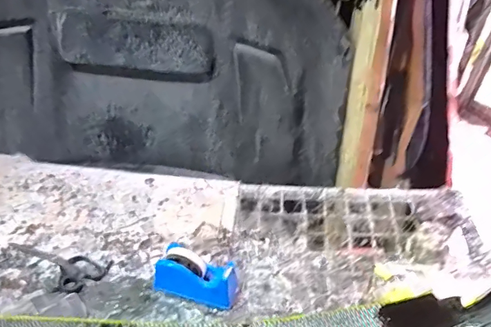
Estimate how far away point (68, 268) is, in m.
0.90
